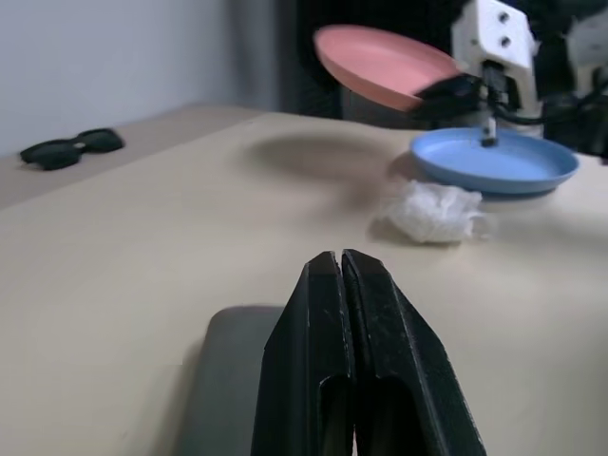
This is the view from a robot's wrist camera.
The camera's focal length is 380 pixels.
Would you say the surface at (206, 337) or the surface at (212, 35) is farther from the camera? The surface at (212, 35).
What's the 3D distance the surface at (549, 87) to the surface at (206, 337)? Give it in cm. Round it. 30 centimeters.
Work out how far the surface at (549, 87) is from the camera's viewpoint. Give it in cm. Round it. 28 centimeters.
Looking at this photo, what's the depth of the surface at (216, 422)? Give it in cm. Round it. 15 centimeters.
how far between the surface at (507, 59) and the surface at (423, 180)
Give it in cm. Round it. 17 centimeters.
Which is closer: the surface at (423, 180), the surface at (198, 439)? The surface at (198, 439).
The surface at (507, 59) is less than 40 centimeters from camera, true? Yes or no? Yes.
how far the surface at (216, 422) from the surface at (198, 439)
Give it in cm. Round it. 1 centimeter.
